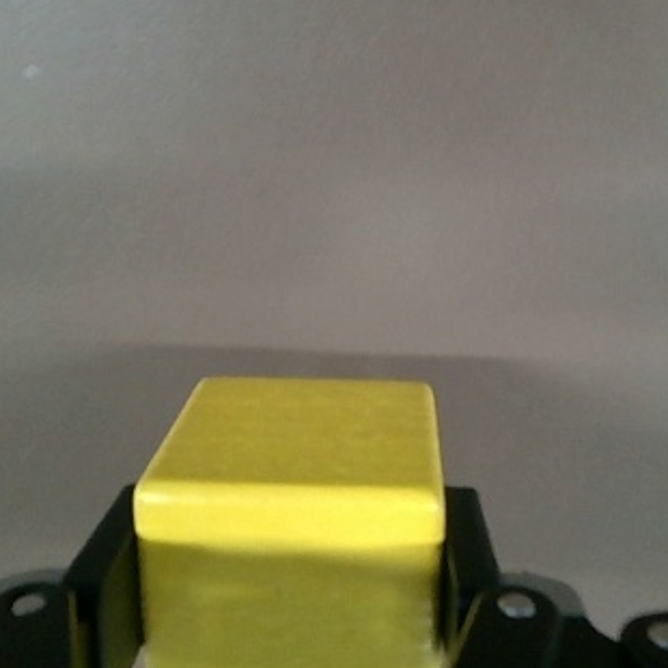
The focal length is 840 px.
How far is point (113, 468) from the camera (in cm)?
23.5
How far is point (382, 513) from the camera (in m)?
0.13
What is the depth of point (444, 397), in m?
0.23
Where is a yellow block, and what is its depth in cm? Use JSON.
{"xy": [289, 503], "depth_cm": 13.2}
